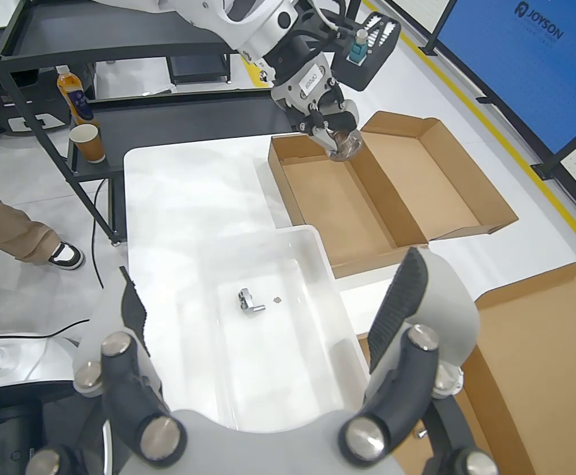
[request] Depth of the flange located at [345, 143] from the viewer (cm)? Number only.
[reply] 39.8
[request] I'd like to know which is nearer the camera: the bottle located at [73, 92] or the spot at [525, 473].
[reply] spot at [525, 473]
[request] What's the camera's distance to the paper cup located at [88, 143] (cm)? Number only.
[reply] 68.4
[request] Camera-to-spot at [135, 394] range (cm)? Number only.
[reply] 6.7
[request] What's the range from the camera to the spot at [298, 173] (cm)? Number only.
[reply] 61.1
